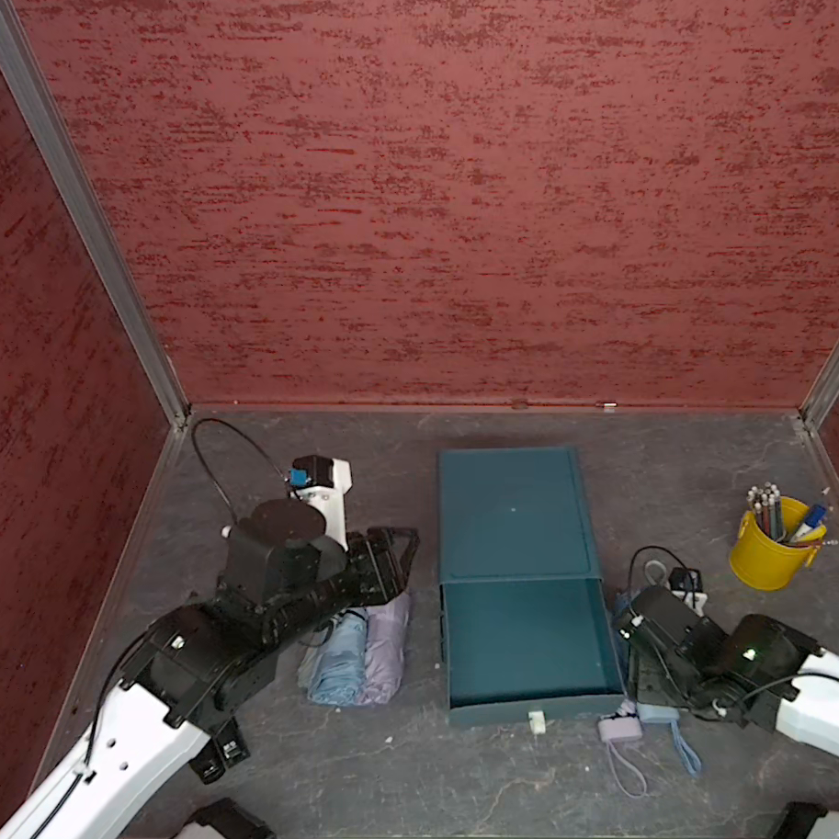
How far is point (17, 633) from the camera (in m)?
0.836
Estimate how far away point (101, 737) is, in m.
0.442
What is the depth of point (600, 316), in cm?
111.3
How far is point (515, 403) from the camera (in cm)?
126.5
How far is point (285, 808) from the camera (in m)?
0.808
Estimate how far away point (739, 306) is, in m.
1.096
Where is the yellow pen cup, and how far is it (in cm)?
(766, 562), 95.1 cm
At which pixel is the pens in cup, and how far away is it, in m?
(765, 499), 0.894 m
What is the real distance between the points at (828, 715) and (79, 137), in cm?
108.1
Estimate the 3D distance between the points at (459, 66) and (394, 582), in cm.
63.0
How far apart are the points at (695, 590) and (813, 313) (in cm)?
65.2
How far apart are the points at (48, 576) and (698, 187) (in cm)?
104.4
